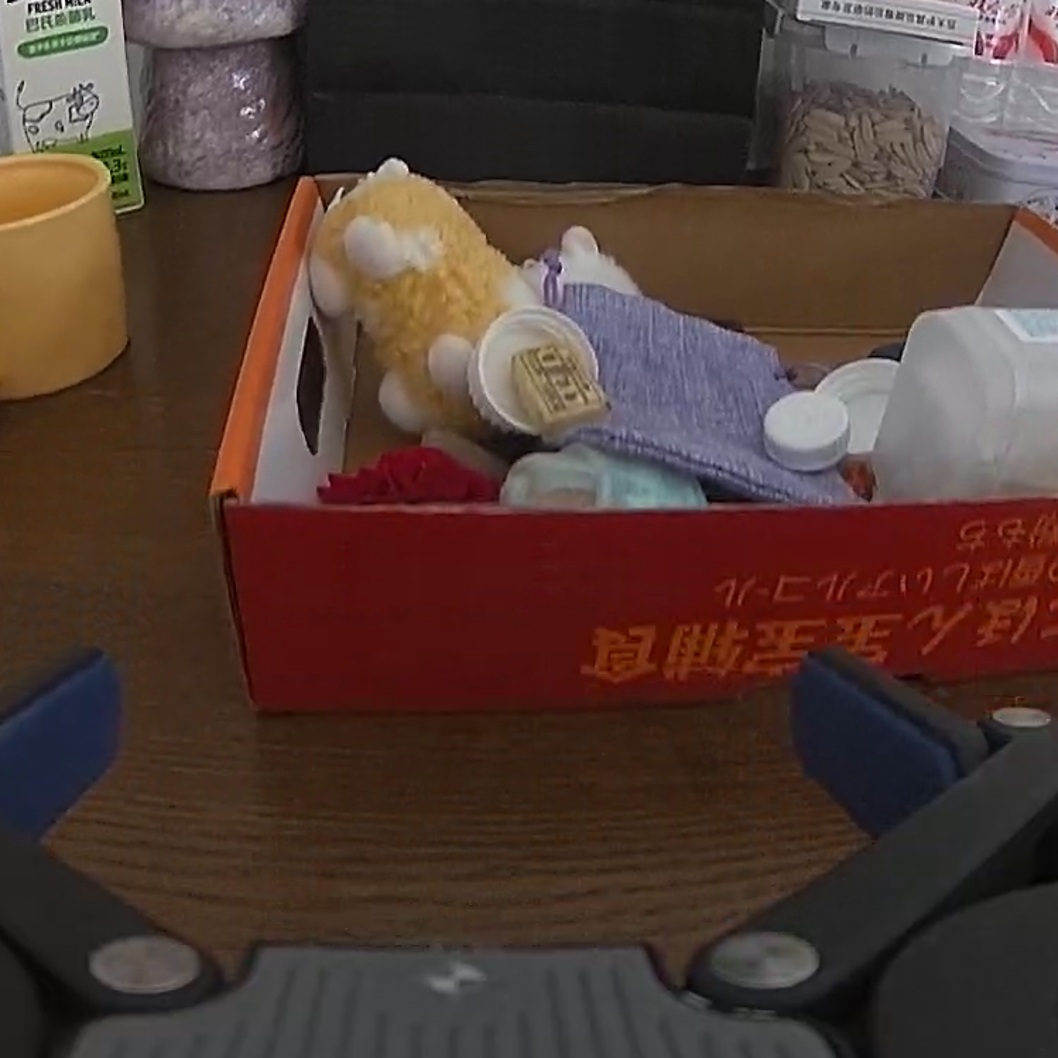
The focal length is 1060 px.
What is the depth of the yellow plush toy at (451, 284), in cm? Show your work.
Actual span ≈ 5.3 cm
Edges: (372, 344), (495, 252)
Apparent span = √((495 − 372)² + (344 − 252)²) = 154 px
Depth = focal length × actual span ÷ apparent span = 1060 × 5.3 ÷ 154 = 36.5 cm
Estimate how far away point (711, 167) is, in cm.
58.8
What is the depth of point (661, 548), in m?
0.241
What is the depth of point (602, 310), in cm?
37.1
